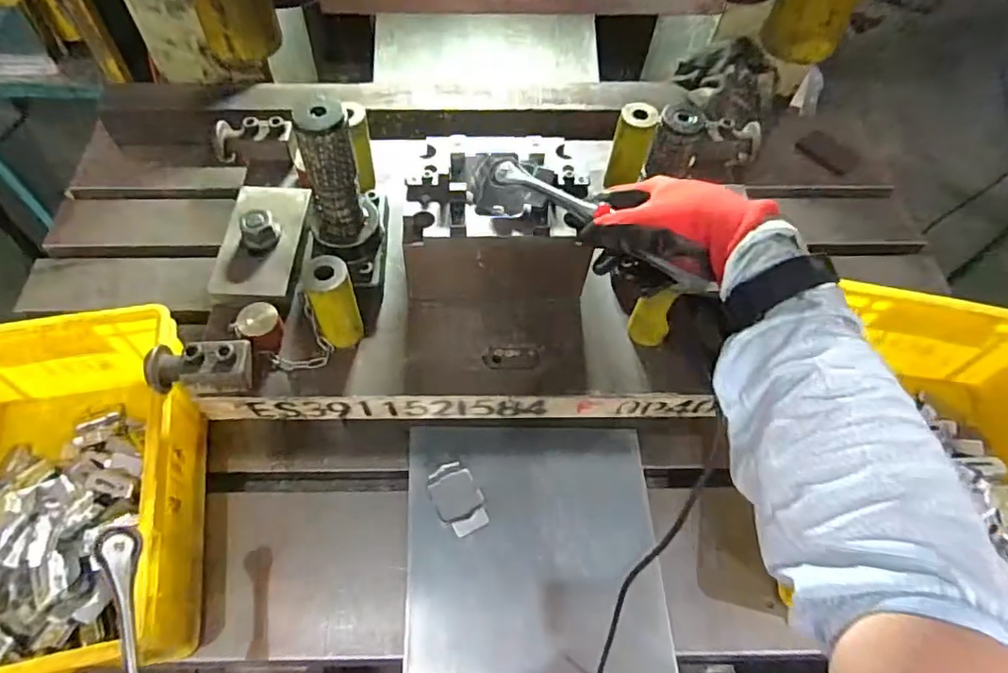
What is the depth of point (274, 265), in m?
0.585
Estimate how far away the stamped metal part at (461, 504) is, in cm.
62.0
